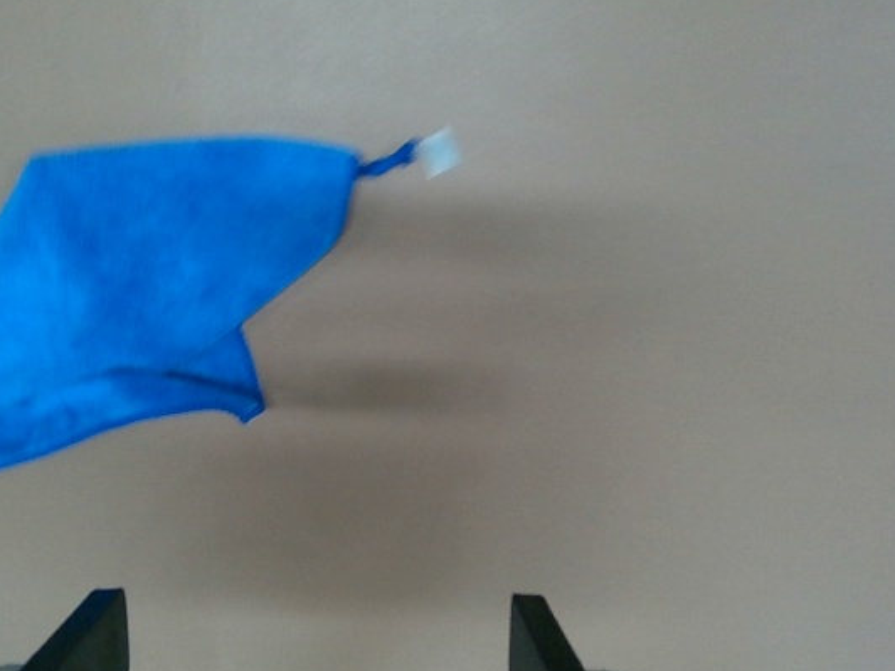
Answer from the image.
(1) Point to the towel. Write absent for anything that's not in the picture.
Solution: (103,303)
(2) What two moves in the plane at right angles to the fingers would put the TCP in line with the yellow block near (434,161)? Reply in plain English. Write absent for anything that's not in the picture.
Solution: absent
